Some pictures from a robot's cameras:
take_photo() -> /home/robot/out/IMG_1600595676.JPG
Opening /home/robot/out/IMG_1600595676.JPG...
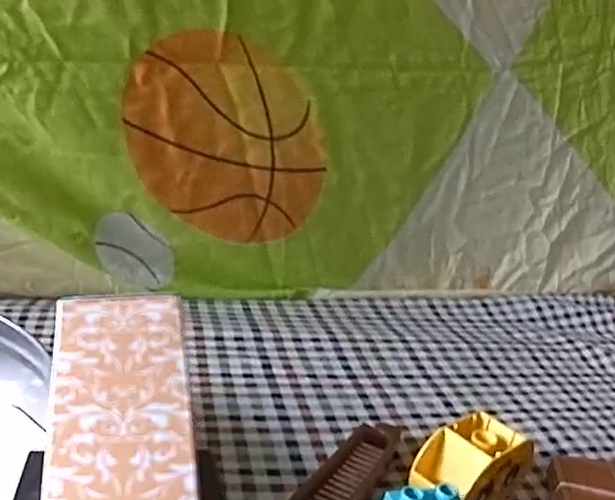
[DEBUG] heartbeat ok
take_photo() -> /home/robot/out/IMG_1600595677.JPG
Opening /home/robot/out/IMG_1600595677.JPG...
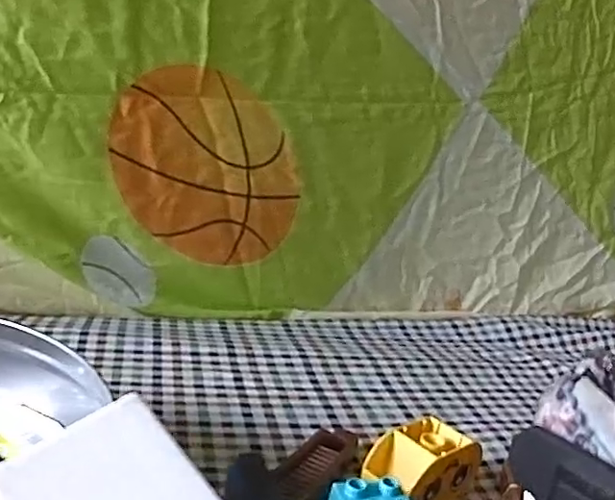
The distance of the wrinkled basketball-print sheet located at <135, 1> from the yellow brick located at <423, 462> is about 35.2 centimetres.
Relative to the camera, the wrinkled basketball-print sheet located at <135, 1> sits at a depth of 38.9 centimetres.
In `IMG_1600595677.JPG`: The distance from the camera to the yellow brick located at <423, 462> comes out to 25.6 centimetres.
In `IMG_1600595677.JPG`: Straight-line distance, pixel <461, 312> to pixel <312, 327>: 16.6 centimetres.
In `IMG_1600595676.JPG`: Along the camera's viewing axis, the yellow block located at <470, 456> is 24.0 centimetres out.
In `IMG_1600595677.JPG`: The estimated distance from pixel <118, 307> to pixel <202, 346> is 9.1 centimetres.
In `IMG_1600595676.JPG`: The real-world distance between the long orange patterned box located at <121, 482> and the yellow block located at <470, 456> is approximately 19.4 centimetres.
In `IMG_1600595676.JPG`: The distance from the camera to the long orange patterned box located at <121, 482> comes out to 8.3 centimetres.
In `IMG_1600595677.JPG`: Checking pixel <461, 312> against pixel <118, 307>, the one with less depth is pixel <118, 307>.
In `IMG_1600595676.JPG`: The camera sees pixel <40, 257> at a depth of 41.4 centimetres.
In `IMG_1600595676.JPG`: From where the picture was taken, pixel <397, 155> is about 46.8 centimetres away.
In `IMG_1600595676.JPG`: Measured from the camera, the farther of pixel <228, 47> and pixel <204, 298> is pixel <204, 298>.
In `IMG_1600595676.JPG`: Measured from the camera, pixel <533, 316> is 52.1 centimetres away.
